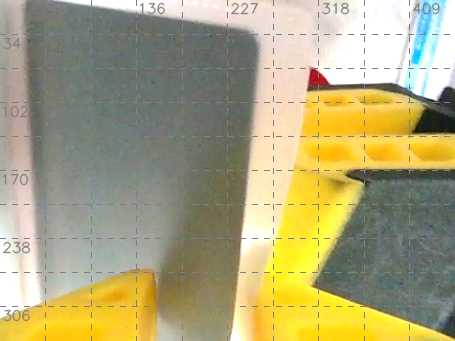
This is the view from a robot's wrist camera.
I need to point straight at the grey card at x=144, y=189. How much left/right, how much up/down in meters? left: 0.010 / up: 0.023
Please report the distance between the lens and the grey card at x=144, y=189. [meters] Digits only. 0.085
